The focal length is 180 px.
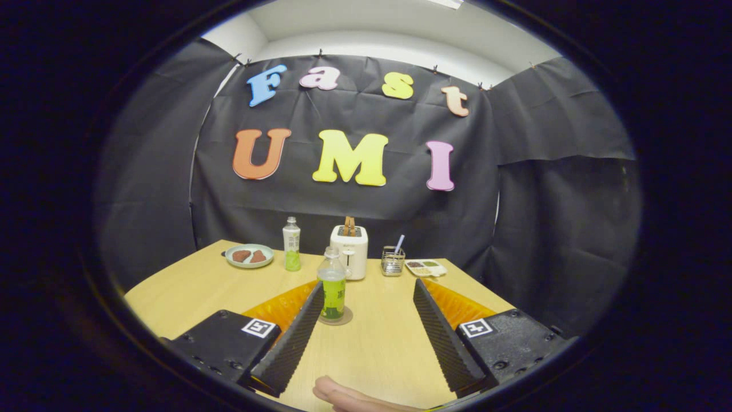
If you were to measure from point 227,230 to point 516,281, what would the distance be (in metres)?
1.658

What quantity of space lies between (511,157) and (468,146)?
1.004 feet

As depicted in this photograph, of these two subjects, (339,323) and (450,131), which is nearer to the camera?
(339,323)

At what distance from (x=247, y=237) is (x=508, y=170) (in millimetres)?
1559

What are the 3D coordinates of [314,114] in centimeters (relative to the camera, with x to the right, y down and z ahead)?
(-29.7, -57.5, 81.6)

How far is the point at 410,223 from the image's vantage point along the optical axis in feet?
3.025

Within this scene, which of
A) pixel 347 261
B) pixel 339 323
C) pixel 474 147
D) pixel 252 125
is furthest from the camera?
pixel 474 147

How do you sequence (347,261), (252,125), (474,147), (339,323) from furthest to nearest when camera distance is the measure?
(474,147), (252,125), (347,261), (339,323)

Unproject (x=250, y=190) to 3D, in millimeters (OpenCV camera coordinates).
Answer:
(-611, -113, 780)

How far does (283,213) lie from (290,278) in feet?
1.324

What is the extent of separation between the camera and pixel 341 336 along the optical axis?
305 millimetres

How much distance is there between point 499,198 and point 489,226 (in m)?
0.216

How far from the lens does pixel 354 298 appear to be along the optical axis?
483 millimetres

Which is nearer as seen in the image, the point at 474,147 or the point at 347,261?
the point at 347,261

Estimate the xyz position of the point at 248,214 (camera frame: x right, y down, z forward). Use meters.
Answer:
(-0.624, 0.026, 0.786)

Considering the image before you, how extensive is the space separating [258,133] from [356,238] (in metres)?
0.813

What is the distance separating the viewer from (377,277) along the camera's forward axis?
65.4 centimetres

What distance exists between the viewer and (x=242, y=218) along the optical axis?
2.560 ft

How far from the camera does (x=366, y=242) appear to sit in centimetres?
60.8

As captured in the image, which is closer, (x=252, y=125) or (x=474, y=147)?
(x=252, y=125)

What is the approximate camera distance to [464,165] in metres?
0.947

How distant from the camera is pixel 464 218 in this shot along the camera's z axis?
0.963 m

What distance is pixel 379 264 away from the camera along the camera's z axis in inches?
31.01
